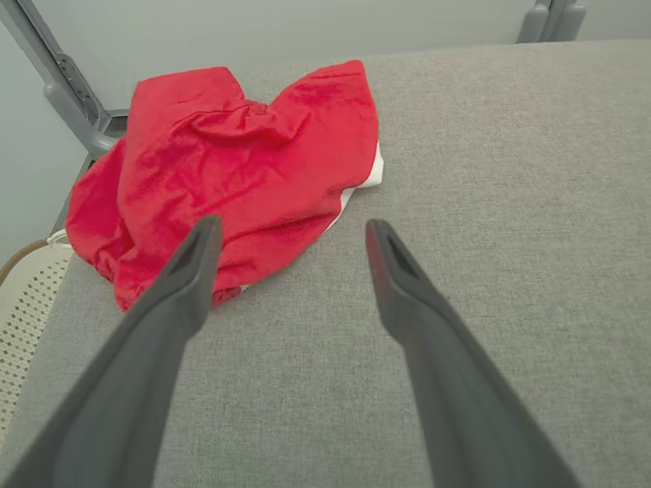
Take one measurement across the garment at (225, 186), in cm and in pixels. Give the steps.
True size ≈ 23.0 cm
Opposite edges: (71, 194), (380, 179)
Size in the image = sqrt((380 - 71)^2 + (194 - 179)^2) = 309 px
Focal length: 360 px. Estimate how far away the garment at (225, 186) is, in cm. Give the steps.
Distance from the camera = focal length * true size / size in the image = 360 * 23.0 / 309 = 26.8 cm
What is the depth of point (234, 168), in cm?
27.4
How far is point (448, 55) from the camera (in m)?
0.385
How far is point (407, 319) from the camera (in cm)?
7.6
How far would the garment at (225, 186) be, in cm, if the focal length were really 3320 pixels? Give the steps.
Distance from the camera = focal length * true size / size in the image = 3320 * 23.0 / 309 = 247.1 cm
